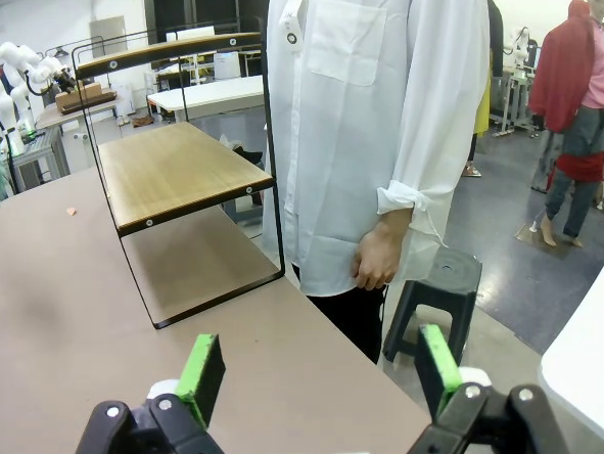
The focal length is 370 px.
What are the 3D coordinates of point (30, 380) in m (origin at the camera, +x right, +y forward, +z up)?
(-0.370, 0.371, -0.207)

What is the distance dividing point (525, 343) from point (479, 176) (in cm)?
182.5

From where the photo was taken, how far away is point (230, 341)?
451mm

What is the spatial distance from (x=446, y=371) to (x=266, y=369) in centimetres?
34.2

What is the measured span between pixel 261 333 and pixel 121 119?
19.494 feet

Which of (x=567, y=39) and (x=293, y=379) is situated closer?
(x=293, y=379)

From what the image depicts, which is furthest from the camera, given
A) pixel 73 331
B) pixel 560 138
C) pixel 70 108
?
pixel 560 138

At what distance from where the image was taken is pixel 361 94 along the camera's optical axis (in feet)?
1.813

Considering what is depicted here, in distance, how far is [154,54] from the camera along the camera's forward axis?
320mm

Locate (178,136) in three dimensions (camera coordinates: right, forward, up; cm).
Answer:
(-23.5, 66.1, 17.3)

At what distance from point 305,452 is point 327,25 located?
22.77 inches

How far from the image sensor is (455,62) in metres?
0.457

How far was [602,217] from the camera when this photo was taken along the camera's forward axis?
7.151 feet

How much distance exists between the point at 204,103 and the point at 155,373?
159.2cm

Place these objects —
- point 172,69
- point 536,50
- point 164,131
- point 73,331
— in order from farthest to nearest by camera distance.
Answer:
point 172,69 > point 536,50 > point 164,131 > point 73,331

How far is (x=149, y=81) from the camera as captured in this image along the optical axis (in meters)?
5.351

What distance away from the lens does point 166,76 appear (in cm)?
489.9

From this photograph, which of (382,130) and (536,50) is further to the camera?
(536,50)

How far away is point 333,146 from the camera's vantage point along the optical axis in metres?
0.603

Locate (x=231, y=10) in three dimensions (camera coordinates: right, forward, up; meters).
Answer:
(-1.471, 6.678, 4.511)

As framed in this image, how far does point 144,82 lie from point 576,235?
6331 mm

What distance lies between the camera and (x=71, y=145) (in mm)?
3700
